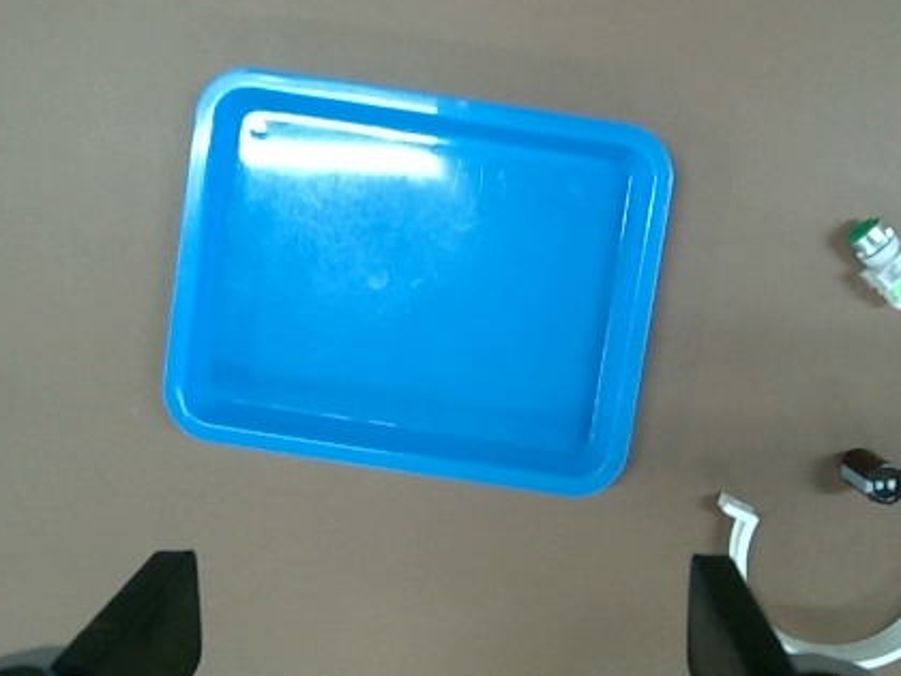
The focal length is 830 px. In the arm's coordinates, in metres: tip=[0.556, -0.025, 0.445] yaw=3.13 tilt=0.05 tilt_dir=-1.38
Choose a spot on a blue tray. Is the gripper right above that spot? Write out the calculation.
Blue tray: pixel (415, 290)
Where the gripper would land: (489, 347)
Gap right in the picture: about -0.052 m
Gap up in the picture: about 0.042 m
Picture right, in the arm's axes = (cos(yaw), sin(yaw)) = (cos(3.13), sin(3.13)) = (-1.000, 0.012)
Picture up, in the arm's axes = (-sin(yaw), cos(yaw)) = (-0.012, -1.000)
Move = gap right * picture right + gap up * picture up = -0.052 * (-1.000, 0.012) + 0.042 * (-0.012, -1.000) = (0.051, -0.043) m
Target = tip + move = (0.556, -0.025) + (0.051, -0.043) = (0.607, -0.068) m
Distance to move = sqrt(0.051^2 + (-0.043)^2) = 0.067 m
Lined up (within 0.02 m)? 0.067 >= 0.02, so no
